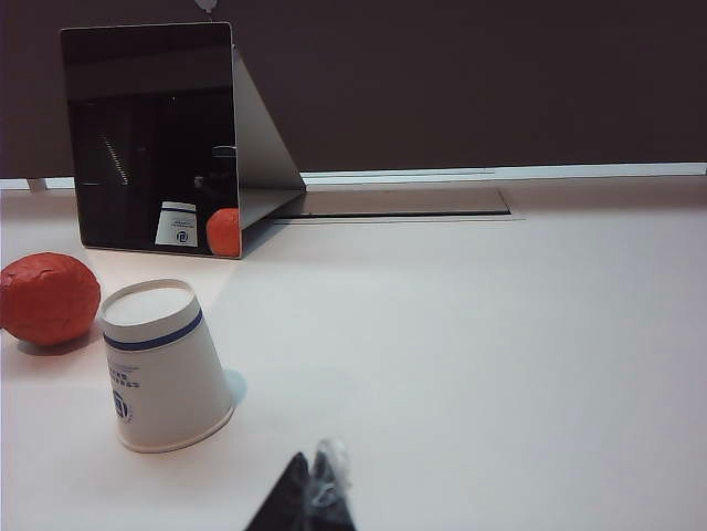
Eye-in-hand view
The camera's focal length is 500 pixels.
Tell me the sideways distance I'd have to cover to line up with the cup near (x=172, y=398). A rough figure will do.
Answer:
Left by 104 mm.
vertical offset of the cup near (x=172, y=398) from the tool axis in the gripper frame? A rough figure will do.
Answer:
Down by 140 mm.
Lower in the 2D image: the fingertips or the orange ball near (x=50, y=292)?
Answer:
The fingertips.
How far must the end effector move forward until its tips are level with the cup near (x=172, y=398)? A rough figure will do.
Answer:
147 mm.
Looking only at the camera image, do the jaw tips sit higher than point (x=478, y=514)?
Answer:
Yes.
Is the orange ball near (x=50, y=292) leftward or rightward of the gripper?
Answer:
Left.
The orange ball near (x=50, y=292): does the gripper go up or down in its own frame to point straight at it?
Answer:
Down.
